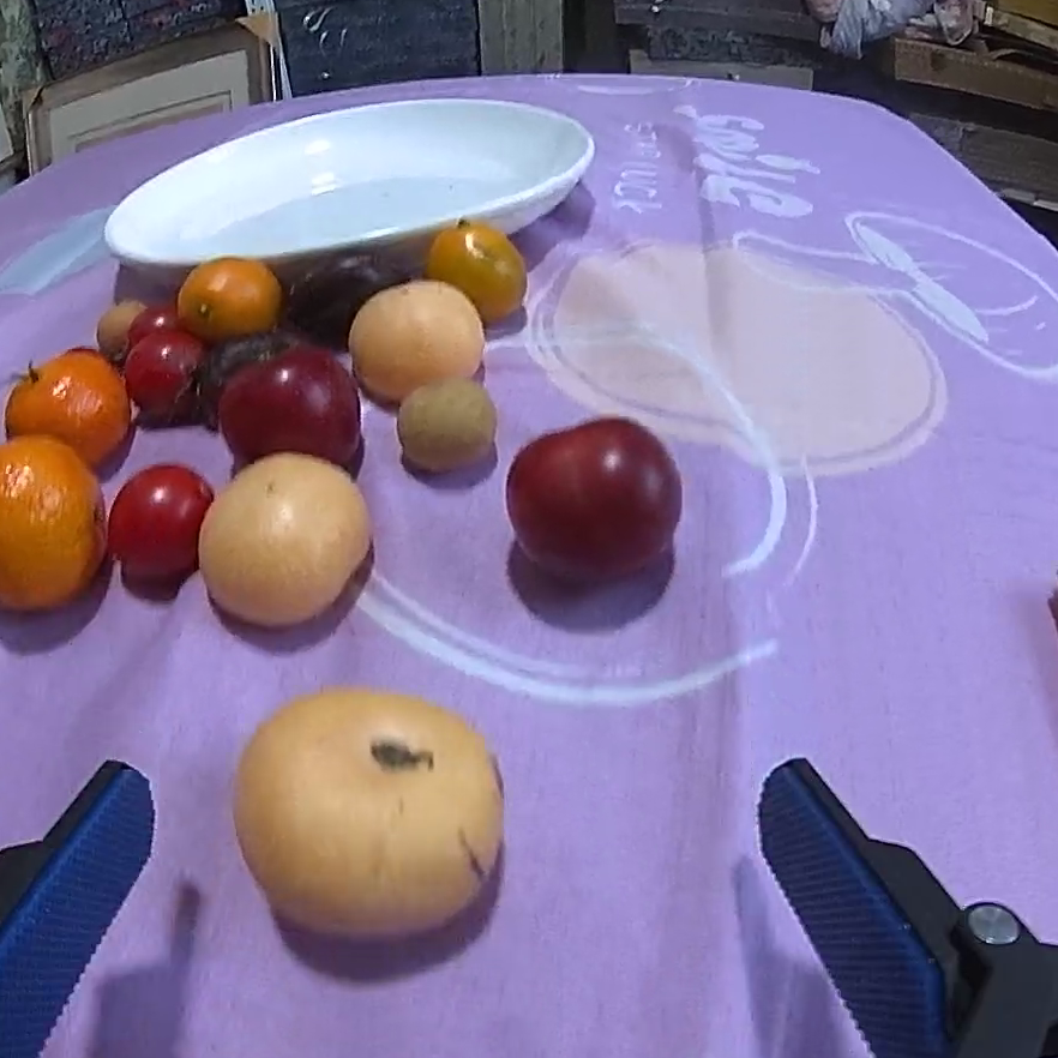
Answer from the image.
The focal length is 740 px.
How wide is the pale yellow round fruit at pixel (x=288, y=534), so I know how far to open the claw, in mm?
38 mm
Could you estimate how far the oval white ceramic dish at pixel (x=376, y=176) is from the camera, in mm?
396 mm
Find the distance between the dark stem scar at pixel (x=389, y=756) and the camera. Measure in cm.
11.8 cm
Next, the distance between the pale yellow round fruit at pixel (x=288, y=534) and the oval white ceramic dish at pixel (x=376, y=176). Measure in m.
0.320 m
